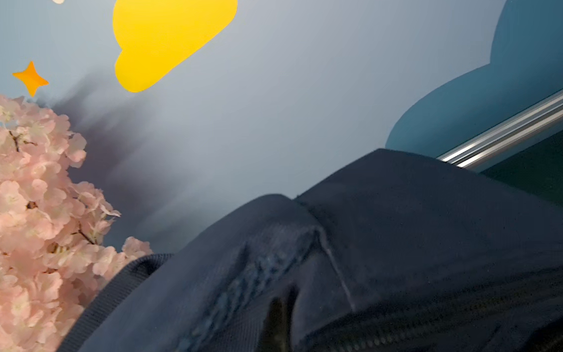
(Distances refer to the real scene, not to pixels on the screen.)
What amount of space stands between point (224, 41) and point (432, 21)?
30.6cm

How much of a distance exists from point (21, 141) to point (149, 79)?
0.613ft

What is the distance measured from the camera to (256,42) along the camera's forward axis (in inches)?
19.21

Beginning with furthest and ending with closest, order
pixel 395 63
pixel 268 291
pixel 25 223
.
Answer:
pixel 395 63
pixel 25 223
pixel 268 291

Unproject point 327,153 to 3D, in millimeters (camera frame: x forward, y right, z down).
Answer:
(586, 80, -39)

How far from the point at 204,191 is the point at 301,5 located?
13.59 inches

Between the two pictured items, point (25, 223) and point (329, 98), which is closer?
point (25, 223)

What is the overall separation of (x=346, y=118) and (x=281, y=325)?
49.5 cm

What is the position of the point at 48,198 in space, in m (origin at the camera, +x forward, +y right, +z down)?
(0.441, -0.306, 0.026)

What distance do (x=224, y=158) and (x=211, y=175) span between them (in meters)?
0.042

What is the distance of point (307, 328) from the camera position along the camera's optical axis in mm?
81

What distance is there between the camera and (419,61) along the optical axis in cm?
50.4

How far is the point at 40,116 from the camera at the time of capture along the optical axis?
1.438 ft

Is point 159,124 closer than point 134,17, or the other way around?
point 134,17

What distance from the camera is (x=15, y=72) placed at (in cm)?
51.8

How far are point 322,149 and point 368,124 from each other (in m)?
0.086

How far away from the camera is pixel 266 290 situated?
96 millimetres

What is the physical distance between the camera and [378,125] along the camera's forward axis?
56.1cm

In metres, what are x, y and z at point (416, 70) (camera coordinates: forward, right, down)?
(0.512, 0.210, -0.155)

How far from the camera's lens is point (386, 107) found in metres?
0.544

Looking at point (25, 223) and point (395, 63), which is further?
point (395, 63)

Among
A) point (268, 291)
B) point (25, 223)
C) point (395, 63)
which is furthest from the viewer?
point (395, 63)

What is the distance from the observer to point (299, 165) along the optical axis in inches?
23.58
